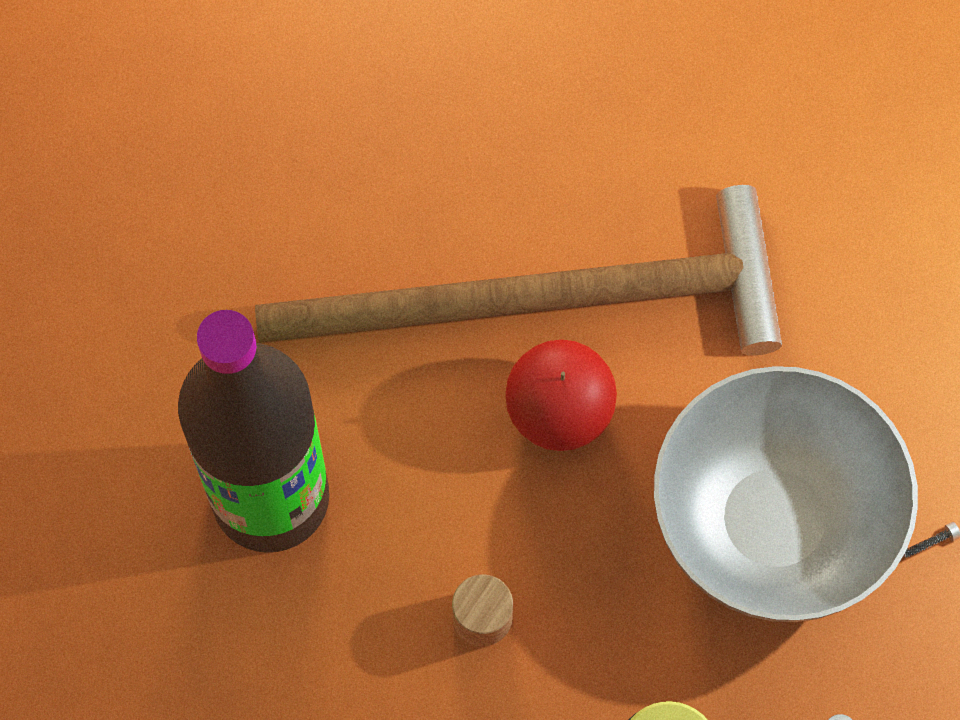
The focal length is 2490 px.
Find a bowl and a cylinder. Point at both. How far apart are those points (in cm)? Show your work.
Bowl: at (785, 494), depth ≈ 159.5 cm
Cylinder: at (482, 610), depth ≈ 153.8 cm
Gap across the image ≈ 20.6 cm
Depth gap = 159.5 − 153.8 = 5.7 cm
Total distance = √(gap across the image² + depth gap²) = √(20.6² + 5.7²) = 21.4 cm
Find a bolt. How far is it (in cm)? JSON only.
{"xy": [935, 539], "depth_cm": 158.1}
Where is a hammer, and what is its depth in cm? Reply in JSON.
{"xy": [563, 290], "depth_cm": 161.9}
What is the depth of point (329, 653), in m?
1.565
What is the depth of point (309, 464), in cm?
147.4
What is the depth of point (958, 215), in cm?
166.3
